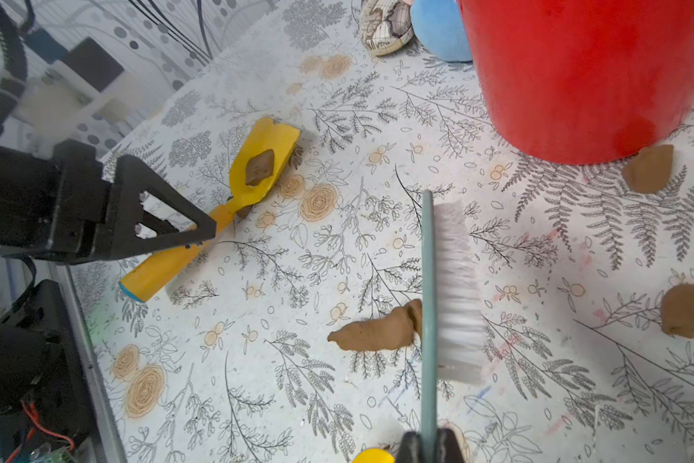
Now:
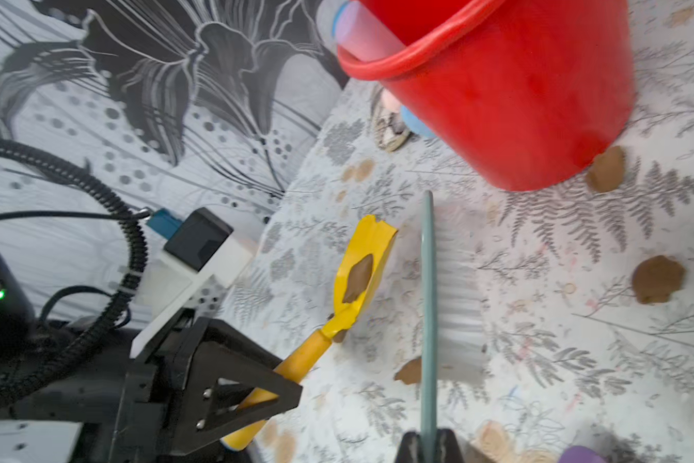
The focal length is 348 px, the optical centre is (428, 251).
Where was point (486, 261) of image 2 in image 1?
[478, 228]
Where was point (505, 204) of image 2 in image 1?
[514, 168]
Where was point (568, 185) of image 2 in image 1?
[597, 171]
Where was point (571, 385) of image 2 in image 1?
[559, 404]
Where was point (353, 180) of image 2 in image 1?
[317, 74]
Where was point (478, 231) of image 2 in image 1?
[474, 190]
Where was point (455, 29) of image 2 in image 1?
out of view
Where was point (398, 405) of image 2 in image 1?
[325, 372]
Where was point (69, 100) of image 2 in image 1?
out of view
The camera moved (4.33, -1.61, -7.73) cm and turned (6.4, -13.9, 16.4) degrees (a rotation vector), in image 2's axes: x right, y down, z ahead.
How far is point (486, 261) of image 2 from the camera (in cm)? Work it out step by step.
Match in image 1: (478, 228)
Lens distortion: small
Without the rotation = (478, 228) rotated by (-6.4, 13.9, -16.4) degrees = (564, 240)
Disparity in x = 564 - 486 = 78 px
Pixels from centre = 564 - 428 = 136 px
Depth = (focal length * move right - pixels from centre * move ahead) / disparity = (348 * 4.33 - 136 * (-7.73)) / 78 = (1506.84 - (-1051.28)) / 78 = 2558.12 / 78 = 32.8 cm
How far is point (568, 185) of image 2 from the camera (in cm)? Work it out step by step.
Match in image 1: (597, 171)
Lens distortion: small
Without the rotation = (597, 171) rotated by (-6.4, 13.9, -16.4) degrees = (679, 139)
Disparity in x = 679 - 568 = 111 px
Pixels from centre = 679 - 428 = 251 px
Depth = (focal length * move right - pixels from centre * move ahead) / disparity = (348 * 4.33 - 251 * (-7.73)) / 111 = (1506.84 - (-1940.23)) / 111 = 3447.07 / 111 = 31.1 cm
